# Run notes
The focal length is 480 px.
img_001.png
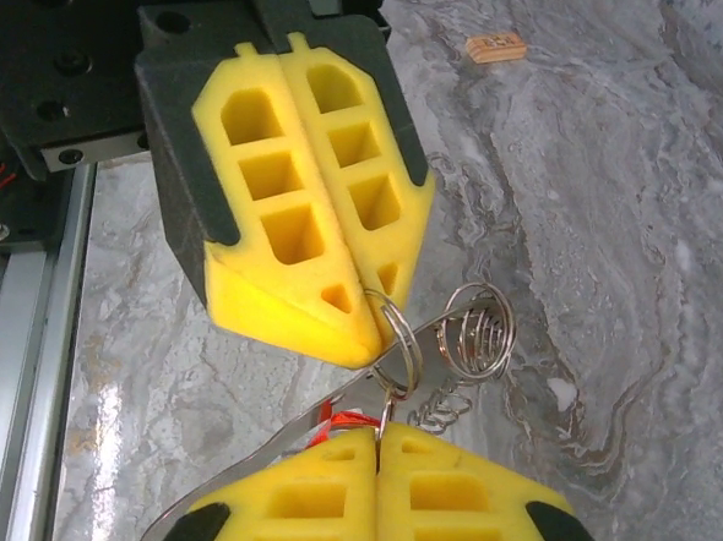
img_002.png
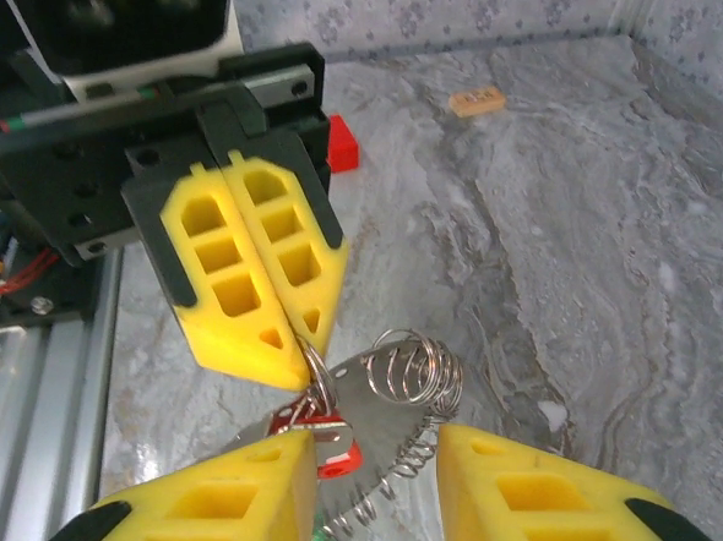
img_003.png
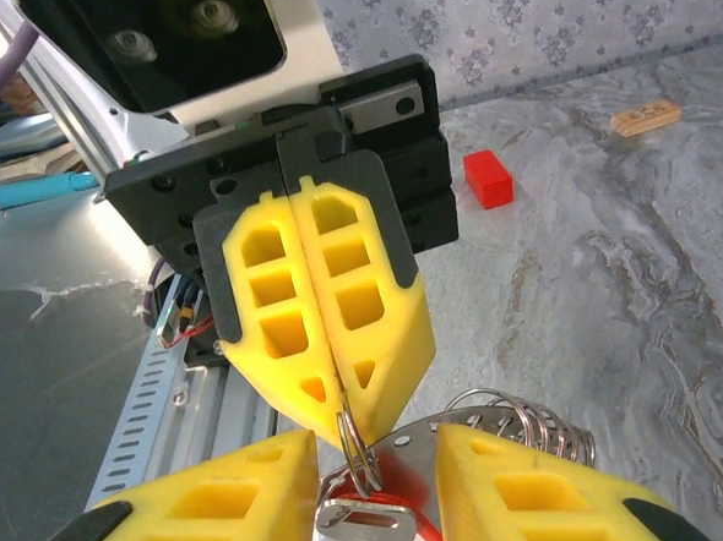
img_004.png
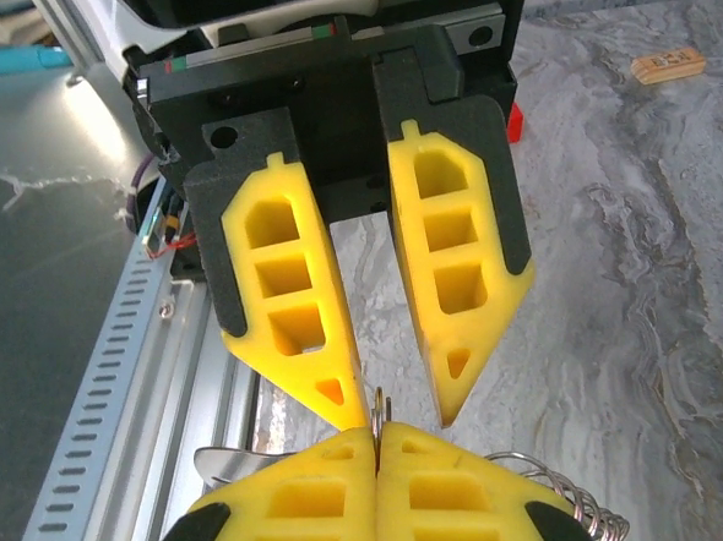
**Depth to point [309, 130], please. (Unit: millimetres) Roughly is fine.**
124 mm

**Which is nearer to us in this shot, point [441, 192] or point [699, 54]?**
point [441, 192]

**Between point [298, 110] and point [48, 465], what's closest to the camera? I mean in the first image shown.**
point [298, 110]

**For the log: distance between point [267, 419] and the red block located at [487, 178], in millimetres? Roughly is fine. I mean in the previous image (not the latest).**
293 mm

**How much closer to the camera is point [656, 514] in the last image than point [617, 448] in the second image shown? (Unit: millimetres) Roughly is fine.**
52 mm

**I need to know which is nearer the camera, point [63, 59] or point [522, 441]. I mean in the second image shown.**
point [63, 59]

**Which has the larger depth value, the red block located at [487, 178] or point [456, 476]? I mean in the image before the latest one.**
the red block located at [487, 178]

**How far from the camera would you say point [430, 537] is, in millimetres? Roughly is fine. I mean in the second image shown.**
273 mm

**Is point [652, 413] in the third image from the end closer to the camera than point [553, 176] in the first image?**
yes

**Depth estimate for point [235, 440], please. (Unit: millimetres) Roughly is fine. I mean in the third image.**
346 mm

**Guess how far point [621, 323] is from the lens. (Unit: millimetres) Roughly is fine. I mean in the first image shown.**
338 mm

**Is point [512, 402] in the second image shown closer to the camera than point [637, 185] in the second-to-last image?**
yes

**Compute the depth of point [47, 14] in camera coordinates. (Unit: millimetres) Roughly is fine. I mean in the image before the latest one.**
92 mm

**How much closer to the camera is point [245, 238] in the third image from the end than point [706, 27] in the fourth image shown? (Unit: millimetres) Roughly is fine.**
392 mm

